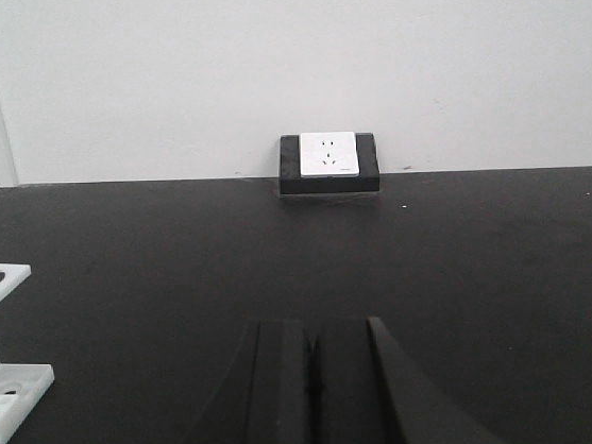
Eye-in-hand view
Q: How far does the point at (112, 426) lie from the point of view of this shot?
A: 34.4 cm
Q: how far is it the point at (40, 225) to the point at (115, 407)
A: 37.8 cm
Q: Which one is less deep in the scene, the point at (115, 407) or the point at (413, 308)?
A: The point at (115, 407)
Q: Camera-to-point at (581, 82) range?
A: 78.2 cm
